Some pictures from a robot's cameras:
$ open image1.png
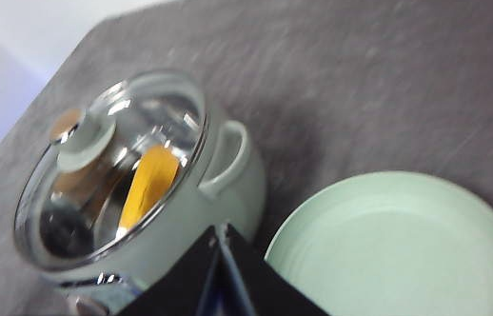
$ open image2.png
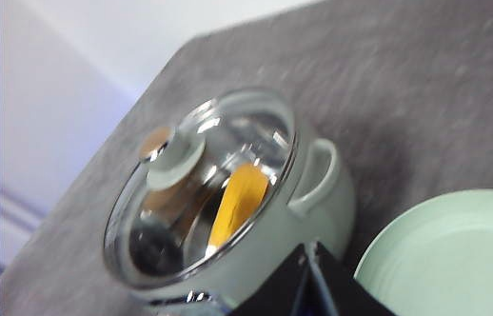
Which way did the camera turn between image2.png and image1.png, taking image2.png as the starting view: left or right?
Right.
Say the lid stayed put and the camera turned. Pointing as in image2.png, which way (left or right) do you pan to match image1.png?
Right.
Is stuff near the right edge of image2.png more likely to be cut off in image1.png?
No.
